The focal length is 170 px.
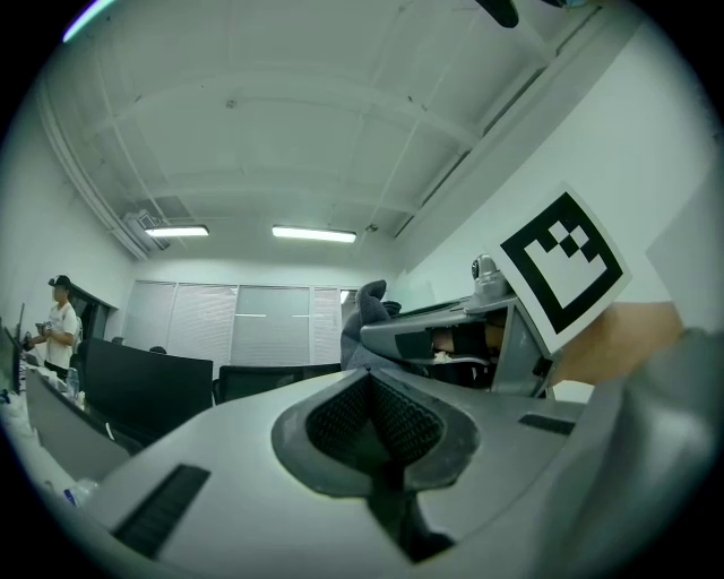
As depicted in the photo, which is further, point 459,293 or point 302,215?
point 302,215

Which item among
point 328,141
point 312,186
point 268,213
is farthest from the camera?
point 268,213

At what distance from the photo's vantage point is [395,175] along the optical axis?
2.40m

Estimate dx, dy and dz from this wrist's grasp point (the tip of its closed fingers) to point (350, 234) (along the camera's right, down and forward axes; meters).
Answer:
(-0.215, -0.761, 2.263)

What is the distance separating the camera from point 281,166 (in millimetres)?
2001

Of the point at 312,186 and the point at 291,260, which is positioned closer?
the point at 312,186

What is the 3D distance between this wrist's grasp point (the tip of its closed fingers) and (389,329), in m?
0.03

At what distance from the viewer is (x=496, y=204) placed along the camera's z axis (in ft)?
4.69

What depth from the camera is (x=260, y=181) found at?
2038 mm

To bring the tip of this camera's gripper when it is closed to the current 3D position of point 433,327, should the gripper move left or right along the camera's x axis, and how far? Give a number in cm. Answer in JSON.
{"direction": "right", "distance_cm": 3.8}

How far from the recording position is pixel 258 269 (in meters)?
2.60

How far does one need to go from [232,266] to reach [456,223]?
3.63 meters

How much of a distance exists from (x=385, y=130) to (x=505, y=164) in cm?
151.5

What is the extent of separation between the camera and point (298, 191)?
224.9 centimetres

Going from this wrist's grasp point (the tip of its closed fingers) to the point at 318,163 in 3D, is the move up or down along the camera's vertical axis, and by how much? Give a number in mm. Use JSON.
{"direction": "up", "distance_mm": 1760}

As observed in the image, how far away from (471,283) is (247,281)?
126.51 inches

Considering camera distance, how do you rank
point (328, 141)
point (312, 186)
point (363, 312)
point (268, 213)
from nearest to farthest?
point (363, 312), point (328, 141), point (312, 186), point (268, 213)

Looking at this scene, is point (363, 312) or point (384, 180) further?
point (384, 180)

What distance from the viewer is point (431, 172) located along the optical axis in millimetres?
2339

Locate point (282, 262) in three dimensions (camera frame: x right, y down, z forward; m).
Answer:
(-1.433, -0.370, 2.788)

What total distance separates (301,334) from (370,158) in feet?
9.01

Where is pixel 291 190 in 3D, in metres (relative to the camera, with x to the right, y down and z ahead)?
(-1.072, -1.371, 2.201)

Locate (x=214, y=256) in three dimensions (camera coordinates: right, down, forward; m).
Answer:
(-2.650, -0.494, 2.419)

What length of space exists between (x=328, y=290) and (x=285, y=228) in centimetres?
120.4

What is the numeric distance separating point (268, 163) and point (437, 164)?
2475 millimetres

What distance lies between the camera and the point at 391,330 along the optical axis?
128mm

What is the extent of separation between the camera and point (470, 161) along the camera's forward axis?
5.899 ft
